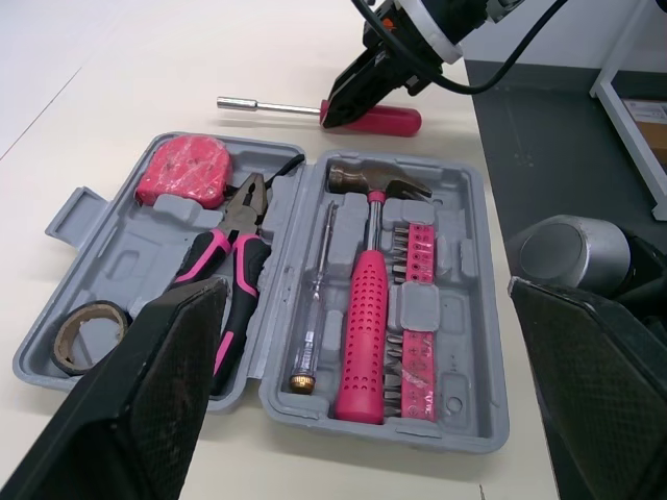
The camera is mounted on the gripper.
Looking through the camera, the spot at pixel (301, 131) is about 35.3 centimetres away.
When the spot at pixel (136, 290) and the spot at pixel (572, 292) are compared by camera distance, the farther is the spot at pixel (136, 290).
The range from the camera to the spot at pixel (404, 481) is 19.4 centimetres.
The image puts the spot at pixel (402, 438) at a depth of 18.4 centimetres.
